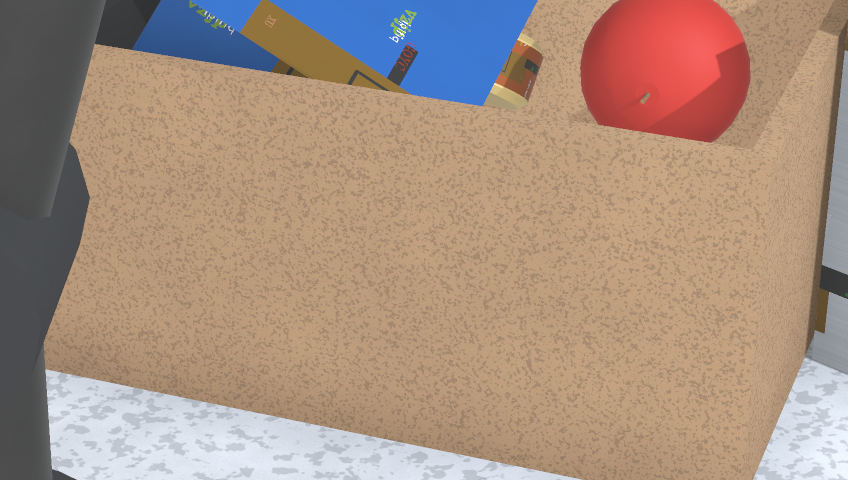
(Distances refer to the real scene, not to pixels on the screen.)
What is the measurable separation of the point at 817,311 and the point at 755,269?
17.0cm

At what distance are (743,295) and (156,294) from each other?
0.913 ft

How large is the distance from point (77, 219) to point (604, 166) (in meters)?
0.224

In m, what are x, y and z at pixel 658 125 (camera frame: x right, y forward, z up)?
(0.114, 1.154, 0.056)

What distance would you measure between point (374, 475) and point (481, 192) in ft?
0.468

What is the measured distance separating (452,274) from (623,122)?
16.2 cm

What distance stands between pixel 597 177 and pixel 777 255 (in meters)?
0.090

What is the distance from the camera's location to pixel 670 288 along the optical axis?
1.009 metres

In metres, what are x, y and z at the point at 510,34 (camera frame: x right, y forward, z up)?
(0.041, 1.128, 0.098)

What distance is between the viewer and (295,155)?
104.3cm

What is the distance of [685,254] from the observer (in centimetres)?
99.9

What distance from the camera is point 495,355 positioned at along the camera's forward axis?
1054 mm

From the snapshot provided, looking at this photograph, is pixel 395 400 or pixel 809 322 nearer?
pixel 395 400

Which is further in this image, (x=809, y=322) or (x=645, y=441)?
(x=809, y=322)

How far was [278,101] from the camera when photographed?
1034 mm

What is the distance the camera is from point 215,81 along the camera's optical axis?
3.414 ft

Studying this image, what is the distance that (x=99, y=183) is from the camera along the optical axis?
1.086 m

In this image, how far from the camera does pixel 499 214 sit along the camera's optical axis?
1021mm

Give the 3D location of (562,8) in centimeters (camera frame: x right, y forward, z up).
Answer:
(7.5, 129.1, 12.6)

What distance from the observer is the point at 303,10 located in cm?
107.4
